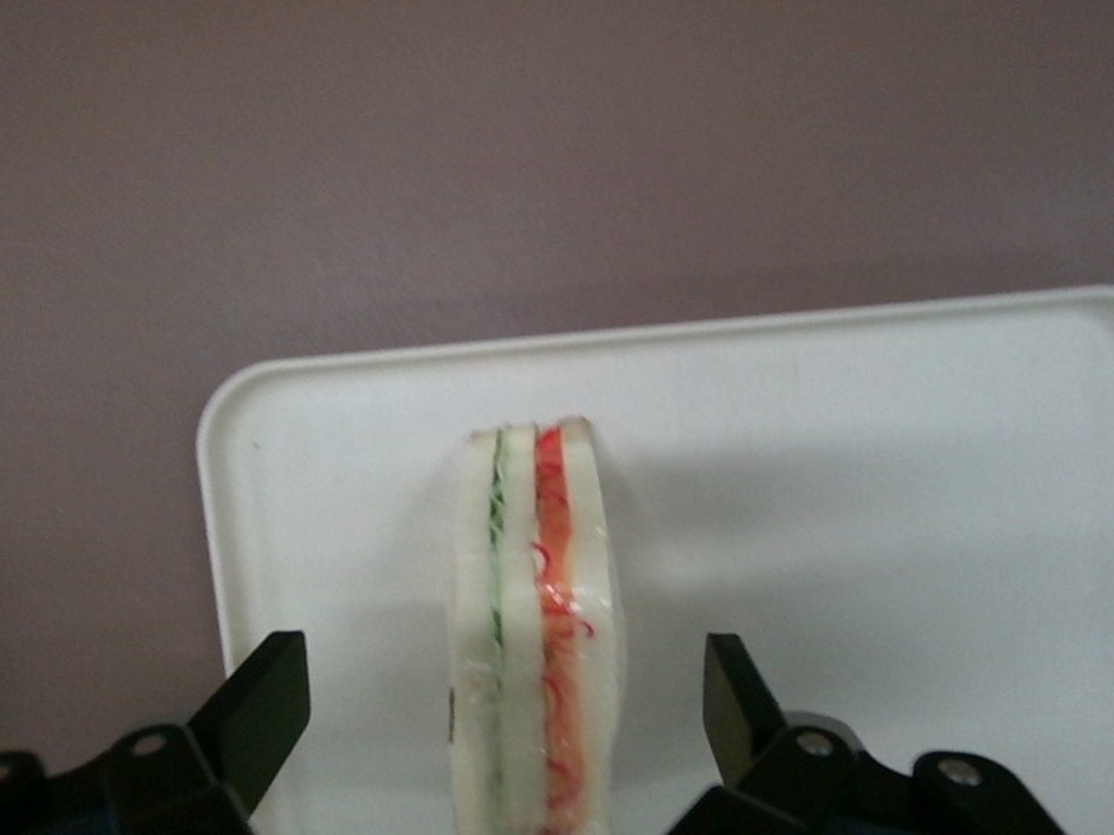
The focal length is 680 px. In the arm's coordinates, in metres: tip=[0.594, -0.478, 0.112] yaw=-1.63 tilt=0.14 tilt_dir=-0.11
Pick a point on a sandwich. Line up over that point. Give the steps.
Sandwich: at (531, 611)
Where the gripper would land: (516, 615)
Gap right in the picture ≈ 0.004 m
Gap up in the picture ≈ 0.000 m
Picture right, in the arm's axes = (cos(yaw), sin(yaw)) = (cos(-1.63), sin(-1.63)) = (-0.059, -0.998)
Picture up, in the arm's axes = (-sin(yaw), cos(yaw)) = (0.998, -0.059)
Move = gap right * picture right + gap up * picture up = 0.004 * (-0.059, -0.998) + 0.000 * (0.998, -0.059) = (0.000, -0.004) m
Goal = tip + move = (0.594, -0.478) + (0.000, -0.004) = (0.594, -0.482) m
Distance to move = sqrt(0.000^2 + (-0.004)^2) = 0.004 m
Lined up before moving (within 0.02 m)? 0.004 < 0.02, so yes
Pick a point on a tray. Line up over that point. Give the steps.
Tray: at (871, 487)
Where the gripper would land: (516, 615)
Gap right in the picture ≈ 0.138 m
Gap up in the picture ≈ 0.022 m
Picture right, in the arm's axes = (cos(yaw), sin(yaw)) = (cos(-1.63), sin(-1.63)) = (-0.059, -0.998)
Picture up, in the arm's axes = (-sin(yaw), cos(yaw)) = (0.998, -0.059)
Move = gap right * picture right + gap up * picture up = 0.138 * (-0.059, -0.998) + 0.022 * (0.998, -0.059) = (0.014, -0.139) m
Goal = tip + move = (0.594, -0.478) + (0.014, -0.139) = (0.608, -0.617) m
Distance to move = sqrt(0.014^2 + (-0.139)^2) = 0.140 m
Lined up before moving (within 0.02 m)? 0.140 >= 0.02, so no
